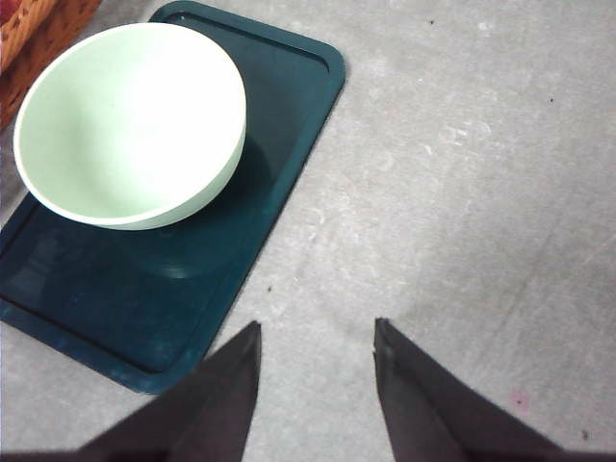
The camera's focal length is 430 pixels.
Input: Is it the case that the surface at (226, 171) is closer to the camera than the surface at (569, 71)? (Y/N)
Output: Y.
Input: Find the real distance, not the image one, between the surface at (280, 61) and the surface at (237, 84). Measure in cm.
Output: 9.4 centimeters.
Input: What's the distance to the surface at (280, 61) from the camera position (cm)?
Output: 32.8 centimeters.
Input: Who is nearer to the camera, the surface at (237, 84) or the surface at (273, 152)?
Output: The surface at (237, 84).
Input: What's the range from the camera to the surface at (272, 279) (cm)?
Output: 27.6 centimeters.
Input: Estimate the camera's range to the surface at (106, 252). Measure in cm.
Output: 28.5 centimeters.
Input: Tell me the distance between the surface at (226, 171) and the surface at (272, 279). Measure in cm.
Output: 7.4 centimeters.
